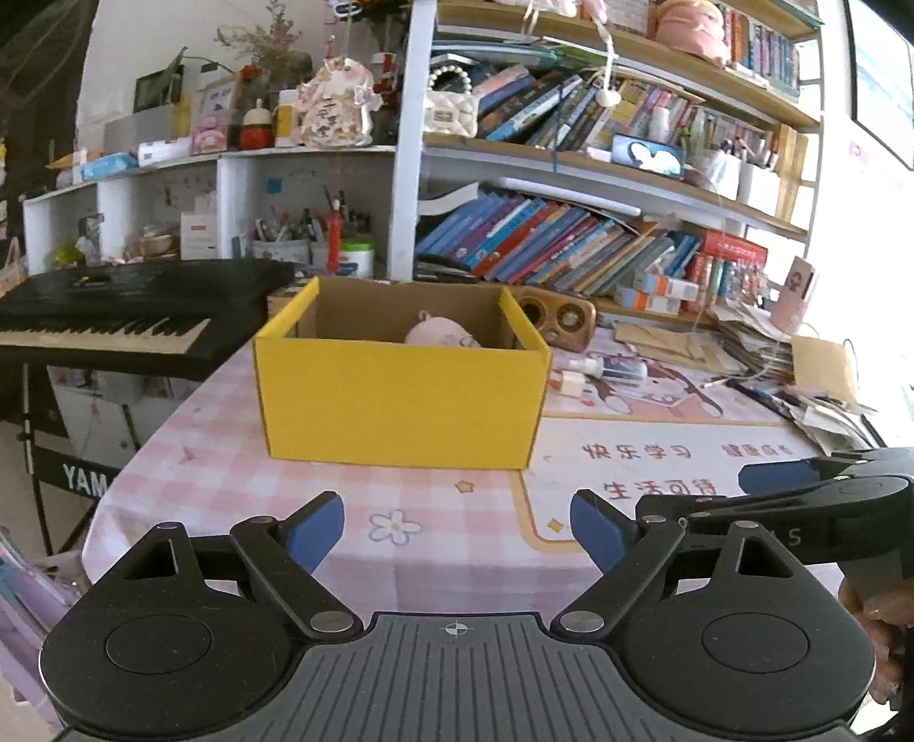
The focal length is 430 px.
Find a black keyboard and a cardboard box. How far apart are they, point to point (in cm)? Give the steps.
Black keyboard: at (176, 318), depth ≈ 60.2 cm
Cardboard box: at (344, 392), depth ≈ 33.3 cm
Gap across the image ≈ 41.0 cm
Depth gap = 60.2 − 33.3 = 26.9 cm
Total distance = √(gap across the image² + depth gap²) = √(41.0² + 26.9²) = 49.0 cm
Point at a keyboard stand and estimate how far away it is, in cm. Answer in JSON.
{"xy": [96, 478], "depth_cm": 76.3}
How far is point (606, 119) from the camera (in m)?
0.705
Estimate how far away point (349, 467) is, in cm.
36.5
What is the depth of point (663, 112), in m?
0.663
